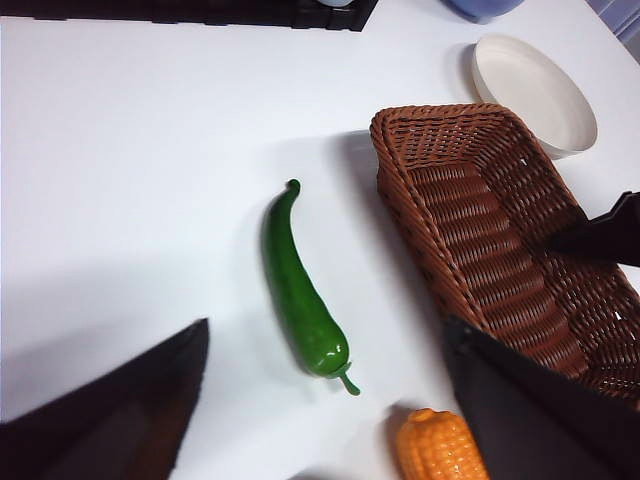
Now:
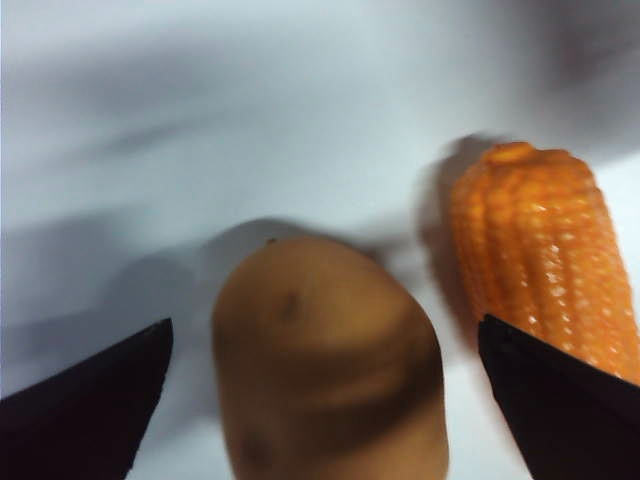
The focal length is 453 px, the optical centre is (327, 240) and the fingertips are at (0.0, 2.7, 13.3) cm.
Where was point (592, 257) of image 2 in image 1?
[474, 468]
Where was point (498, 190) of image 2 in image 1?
[422, 438]
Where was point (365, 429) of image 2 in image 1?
out of view
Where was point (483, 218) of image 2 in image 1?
[418, 455]
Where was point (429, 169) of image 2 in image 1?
[379, 426]
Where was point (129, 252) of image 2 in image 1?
out of view
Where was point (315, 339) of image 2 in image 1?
out of view
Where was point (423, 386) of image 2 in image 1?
out of view
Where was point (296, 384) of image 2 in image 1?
out of view
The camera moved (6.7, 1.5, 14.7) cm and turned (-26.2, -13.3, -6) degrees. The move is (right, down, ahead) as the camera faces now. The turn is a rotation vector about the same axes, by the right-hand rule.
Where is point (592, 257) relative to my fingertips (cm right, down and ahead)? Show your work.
Same point in image 1: (474, 468)
Lens distortion: small
With the camera's turn undone = (474, 468) rotated by (26.2, 13.3, 6) degrees = (562, 272)
Disparity in x = 562 - 592 = -30 px
Pixels from centre = 562 - 327 = 235 px
Depth = (focal length * move right - pixels from centre * move ahead) / disparity = (453 * 6.7 - 235 * 14.7) / (-30) = (3035.1 - 3454.5) / (-30) = -419.4 / (-30) = 14.0 cm
Right of the camera = (x - centre x) * depth / focal length = (592 - 327) * 14.0 / 453 = 8.2 cm
Down from the camera = (y - centre y) * depth / focal length = (257 - 240) * 14.0 / 453 = 0.5 cm
Offset = (right, down, depth) - fingertips = (8.2, 0.5, 14.0) - (0.0, 2.7, 13.3) = (8.2, -2.2, 0.7) cm
Would closing now pinch that exact spot? no
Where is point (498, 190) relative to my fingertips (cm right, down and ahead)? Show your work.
Same point in image 1: (422, 438)
Lens distortion: small
With the camera's turn undone = (422, 438) rotated by (26.2, 13.3, 6) degrees = (516, 239)
Disparity in y = 239 - 190 = 49 px
Pixels from centre = 239 - 240 = -1 px
Depth = (focal length * move down - pixels from centre * move ahead) / disparity = (453 * 1.5 - (-1) * 14.7) / 49 = (679.5 - (-14.7)) / 49 = 694.2 / 49 = 14.2 cm
Right of the camera = (x - centre x) * depth / focal length = (498 - 327) * 14.2 / 453 = 5.4 cm
Down from the camera = (y - centre y) * depth / focal length = (190 - 240) * 14.2 / 453 = -1.6 cm
Offset = (right, down, depth) - fingertips = (5.4, -1.6, 14.2) - (0.0, 2.7, 13.3) = (5.4, -4.3, 0.9) cm
Would closing now pinch that exact spot? no
